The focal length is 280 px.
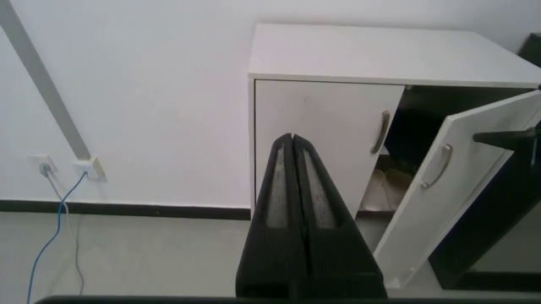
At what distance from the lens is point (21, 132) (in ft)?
2.985

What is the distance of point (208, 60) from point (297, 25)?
0.250 m

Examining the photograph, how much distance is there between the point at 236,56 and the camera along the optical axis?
731mm

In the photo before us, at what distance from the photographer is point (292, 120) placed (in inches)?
20.06

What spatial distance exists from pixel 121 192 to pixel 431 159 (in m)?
1.069

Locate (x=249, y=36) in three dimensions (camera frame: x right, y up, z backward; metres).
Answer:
(-0.050, 0.298, -0.699)

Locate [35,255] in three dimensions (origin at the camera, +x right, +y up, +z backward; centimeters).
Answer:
(-89.4, -38.1, -106.1)

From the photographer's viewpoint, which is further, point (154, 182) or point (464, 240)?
point (154, 182)

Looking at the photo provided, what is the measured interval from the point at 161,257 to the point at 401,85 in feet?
3.304

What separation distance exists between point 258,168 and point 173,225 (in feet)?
2.387

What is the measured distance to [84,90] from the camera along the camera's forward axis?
31.65 inches

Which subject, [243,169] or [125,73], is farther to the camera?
[243,169]

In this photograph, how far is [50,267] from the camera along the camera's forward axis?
1034 mm

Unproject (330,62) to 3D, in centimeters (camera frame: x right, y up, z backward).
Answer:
(10.6, 16.3, -49.0)

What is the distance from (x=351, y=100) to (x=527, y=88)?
12.38 inches

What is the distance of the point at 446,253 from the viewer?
3.179 ft

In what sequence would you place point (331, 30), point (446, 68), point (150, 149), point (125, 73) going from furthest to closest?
point (150, 149), point (125, 73), point (331, 30), point (446, 68)

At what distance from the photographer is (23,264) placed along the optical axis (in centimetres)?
103.8

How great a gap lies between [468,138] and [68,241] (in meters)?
1.348

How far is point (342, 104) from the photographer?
491 millimetres

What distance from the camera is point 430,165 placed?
0.478m

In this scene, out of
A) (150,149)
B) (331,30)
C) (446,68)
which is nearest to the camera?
(446,68)

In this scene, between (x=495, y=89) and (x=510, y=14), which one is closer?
(x=495, y=89)
